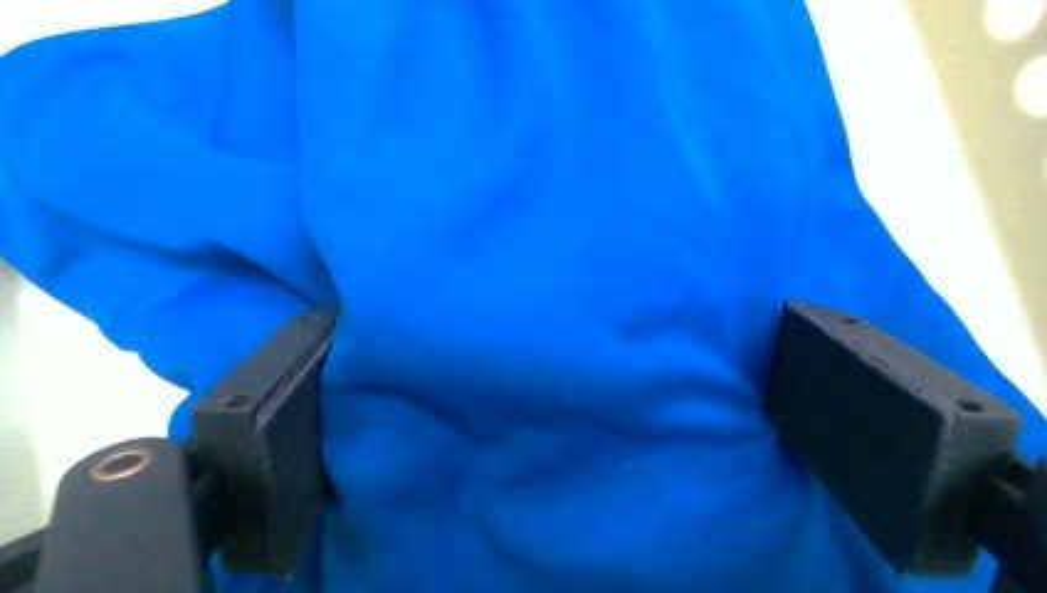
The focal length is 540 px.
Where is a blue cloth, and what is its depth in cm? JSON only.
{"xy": [544, 297], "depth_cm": 7.5}
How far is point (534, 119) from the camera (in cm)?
8.0
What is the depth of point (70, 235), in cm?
8.8
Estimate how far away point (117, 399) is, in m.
0.11
